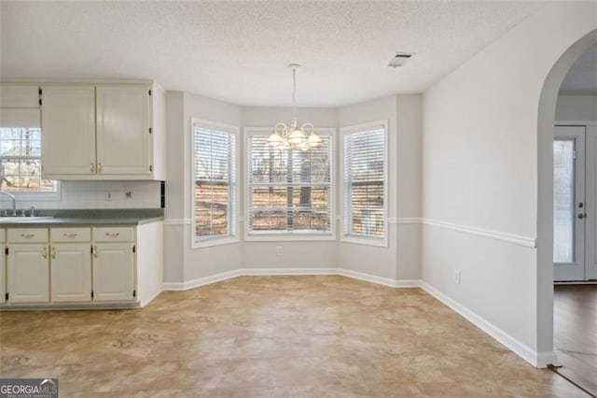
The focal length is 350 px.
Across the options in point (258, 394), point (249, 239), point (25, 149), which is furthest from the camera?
point (249, 239)

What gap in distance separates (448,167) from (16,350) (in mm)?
4313

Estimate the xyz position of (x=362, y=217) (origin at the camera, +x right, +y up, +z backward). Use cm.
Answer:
(92, -26, -507)

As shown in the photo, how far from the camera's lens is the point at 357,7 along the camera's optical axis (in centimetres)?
246

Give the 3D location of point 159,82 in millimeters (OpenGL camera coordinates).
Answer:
(-1629, 1366, -4117)

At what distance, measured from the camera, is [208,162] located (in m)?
4.81

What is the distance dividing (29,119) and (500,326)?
5.22 m

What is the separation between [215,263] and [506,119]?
12.5ft

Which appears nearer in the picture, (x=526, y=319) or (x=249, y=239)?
(x=526, y=319)

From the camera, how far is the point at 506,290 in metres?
2.84

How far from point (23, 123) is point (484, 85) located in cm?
485

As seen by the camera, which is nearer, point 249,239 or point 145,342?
point 145,342

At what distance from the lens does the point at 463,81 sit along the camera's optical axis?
353cm

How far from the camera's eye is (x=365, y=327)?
10.6 ft

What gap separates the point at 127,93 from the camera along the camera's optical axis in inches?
157

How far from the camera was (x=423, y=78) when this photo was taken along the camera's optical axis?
3990mm

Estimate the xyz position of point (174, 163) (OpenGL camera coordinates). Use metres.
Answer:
(-1.59, 0.45, -4.50)

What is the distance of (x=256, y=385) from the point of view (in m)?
2.25

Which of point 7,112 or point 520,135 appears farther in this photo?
point 7,112

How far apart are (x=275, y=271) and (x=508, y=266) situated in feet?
10.6

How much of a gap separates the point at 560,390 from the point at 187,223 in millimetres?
3954

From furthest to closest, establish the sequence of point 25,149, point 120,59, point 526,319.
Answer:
point 25,149 > point 120,59 > point 526,319

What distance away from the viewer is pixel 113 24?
2703 mm
